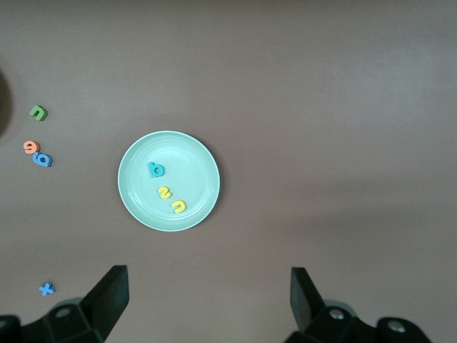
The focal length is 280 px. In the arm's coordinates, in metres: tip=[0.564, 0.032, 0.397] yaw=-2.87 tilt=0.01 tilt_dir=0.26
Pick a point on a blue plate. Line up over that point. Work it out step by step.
Blue plate: at (191, 180)
Where the gripper would land: (225, 179)
Error right in the image ≈ -0.069 m
Error up in the image ≈ -0.001 m
Image right, in the arm's axes = (cos(yaw), sin(yaw)) = (cos(-2.87), sin(-2.87)) = (-0.963, -0.268)
Image up, in the arm's axes = (-sin(yaw), cos(yaw)) = (0.268, -0.963)
Move = error right × image right + error up × image up = -0.069 × (-0.963, -0.268) + (-0.001) × (0.268, -0.963) = (0.066, 0.019) m
New position = tip + move = (0.564, 0.032) + (0.066, 0.019) = (0.630, 0.051) m
Length of the move = √(0.066² + 0.019²) = 0.069 m
Lined up before moving (within 0.02 m)? 0.069 ≥ 0.02, so no
